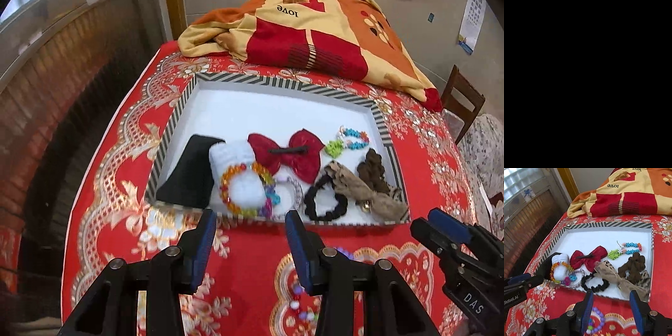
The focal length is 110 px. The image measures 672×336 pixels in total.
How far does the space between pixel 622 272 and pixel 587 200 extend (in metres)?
0.413

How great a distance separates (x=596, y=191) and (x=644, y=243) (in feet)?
1.154

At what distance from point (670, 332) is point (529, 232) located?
66.5cm

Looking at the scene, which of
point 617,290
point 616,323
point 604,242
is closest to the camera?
point 616,323

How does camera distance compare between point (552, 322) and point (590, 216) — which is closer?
point (552, 322)

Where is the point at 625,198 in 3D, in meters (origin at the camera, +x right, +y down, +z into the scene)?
(0.137, -0.221, 0.372)

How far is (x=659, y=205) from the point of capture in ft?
0.967

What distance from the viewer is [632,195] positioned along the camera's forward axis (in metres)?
0.358

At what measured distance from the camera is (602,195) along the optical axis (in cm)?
44.3

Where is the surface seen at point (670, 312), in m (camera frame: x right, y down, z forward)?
(0.154, 0.113, 0.130)

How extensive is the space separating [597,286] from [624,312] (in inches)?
3.15

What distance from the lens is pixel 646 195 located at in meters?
0.332

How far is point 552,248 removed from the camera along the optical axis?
0.377 meters

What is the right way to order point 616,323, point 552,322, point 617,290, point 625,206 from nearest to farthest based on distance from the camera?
1. point 552,322
2. point 616,323
3. point 617,290
4. point 625,206

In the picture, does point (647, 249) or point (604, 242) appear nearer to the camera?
point (647, 249)

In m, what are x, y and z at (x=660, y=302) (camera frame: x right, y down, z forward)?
(0.139, 0.097, 0.153)

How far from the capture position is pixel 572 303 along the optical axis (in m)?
0.230

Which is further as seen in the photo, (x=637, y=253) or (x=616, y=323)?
(x=637, y=253)

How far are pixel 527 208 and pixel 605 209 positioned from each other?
0.438 m

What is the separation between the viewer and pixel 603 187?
0.442 metres

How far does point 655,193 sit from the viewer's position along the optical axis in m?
0.320

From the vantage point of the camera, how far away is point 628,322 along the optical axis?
15.6 centimetres

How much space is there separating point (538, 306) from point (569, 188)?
79.5 cm
